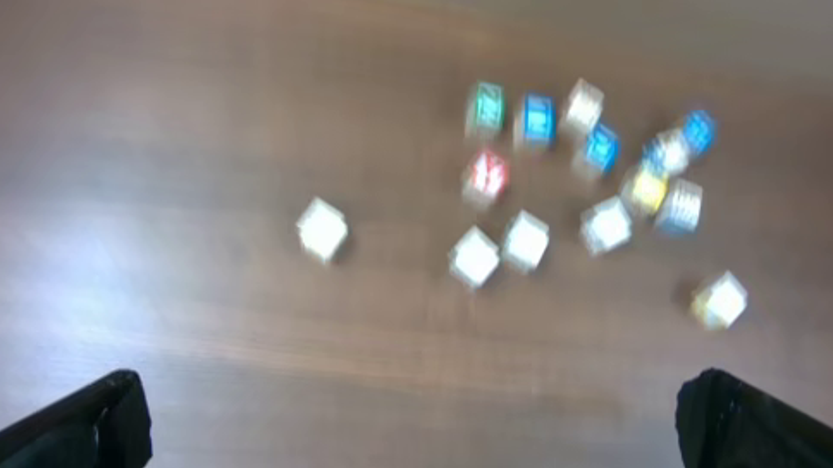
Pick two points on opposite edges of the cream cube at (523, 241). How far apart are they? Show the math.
Physical size ≈ 3.8 cm
Endpoints: (506, 232), (544, 252)
Size in the image = √((544 - 506)² + (252 - 232)²) = 43 px
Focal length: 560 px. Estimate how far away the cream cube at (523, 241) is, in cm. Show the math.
Distance from the camera = focal length · physical size / size in the image = 560 · 3.8 / 43 = 49.5 cm
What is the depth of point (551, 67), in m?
0.597
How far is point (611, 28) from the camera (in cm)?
61.1
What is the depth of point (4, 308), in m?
0.428
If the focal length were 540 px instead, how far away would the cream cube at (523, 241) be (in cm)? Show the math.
Distance from the camera = focal length · physical size / size in the image = 540 · 3.8 / 43 = 47.7 cm
